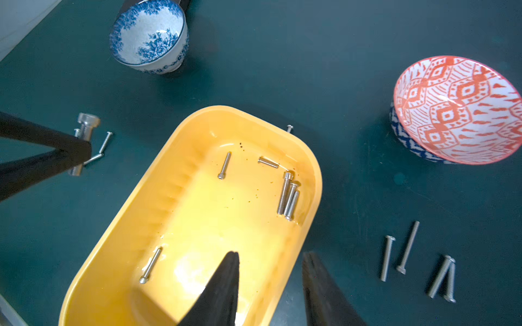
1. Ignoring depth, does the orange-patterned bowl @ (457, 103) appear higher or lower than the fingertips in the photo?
In the photo, the orange-patterned bowl @ (457, 103) appears higher than the fingertips.
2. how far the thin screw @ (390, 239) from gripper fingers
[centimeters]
The gap is 17.9 cm.
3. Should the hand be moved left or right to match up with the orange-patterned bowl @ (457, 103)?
Right, no doubt.
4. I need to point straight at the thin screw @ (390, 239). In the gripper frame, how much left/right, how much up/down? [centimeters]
It's 13.8 cm to the right and 7.7 cm down.
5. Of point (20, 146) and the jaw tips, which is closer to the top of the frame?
Point (20, 146) is nearer the top of the frame than the jaw tips.
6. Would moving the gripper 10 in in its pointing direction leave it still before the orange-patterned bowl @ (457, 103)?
no
